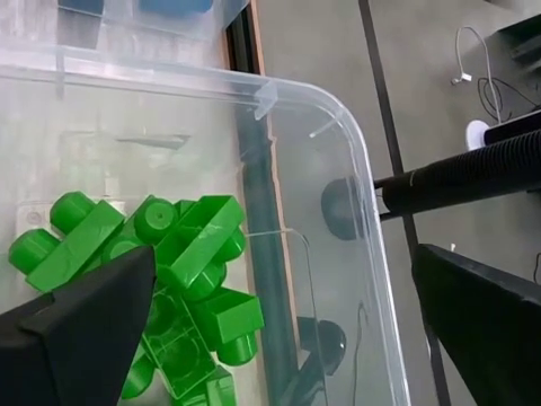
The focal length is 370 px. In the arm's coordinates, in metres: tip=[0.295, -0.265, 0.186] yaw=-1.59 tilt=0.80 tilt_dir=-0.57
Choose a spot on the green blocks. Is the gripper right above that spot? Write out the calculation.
Green blocks: pixel (170, 283)
Going straight down, the gripper lands at: (171, 290)
Error right in the image ≈ 0.001 m
Error up in the image ≈ 0.003 m
Image right, in the arm's axes = (cos(yaw), sin(yaw)) = (cos(-1.59), sin(-1.59)) = (-0.019, -1.000)
Image up, in the arm's axes = (-sin(yaw), cos(yaw)) = (1.000, -0.019)
Move = error right × image right + error up × image up = 0.001 × (-0.019, -1.000) + 0.003 × (1.000, -0.019) = (0.003, -0.001) m
Target = tip + move = (0.295, -0.265) + (0.003, -0.001) = (0.298, -0.266) m
Distance to move = √(0.003² + (-0.001)²) = 0.003 m
Lined up (within 0.02 m)? 0.003 < 0.02, so yes
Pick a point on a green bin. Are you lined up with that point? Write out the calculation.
Green bin: pixel (361, 169)
Going straight down, the gripper lands at: (171, 290)
Error right in the image ≈ 0.071 m
Error up in the image ≈ 0.056 m
Image right, in the arm's axes = (cos(yaw), sin(yaw)) = (cos(-1.59), sin(-1.59)) = (-0.019, -1.000)
Image up, in the arm's axes = (-sin(yaw), cos(yaw)) = (1.000, -0.019)
Move = error right × image right + error up × image up = 0.071 × (-0.019, -1.000) + 0.056 × (1.000, -0.019) = (0.055, -0.072) m
Target = tip + move = (0.295, -0.265) + (0.055, -0.072) = (0.350, -0.337) m
Distance to move = √(0.055² + (-0.072)²) = 0.091 m
Lined up (within 0.02 m)? 0.091 ≥ 0.02, so no
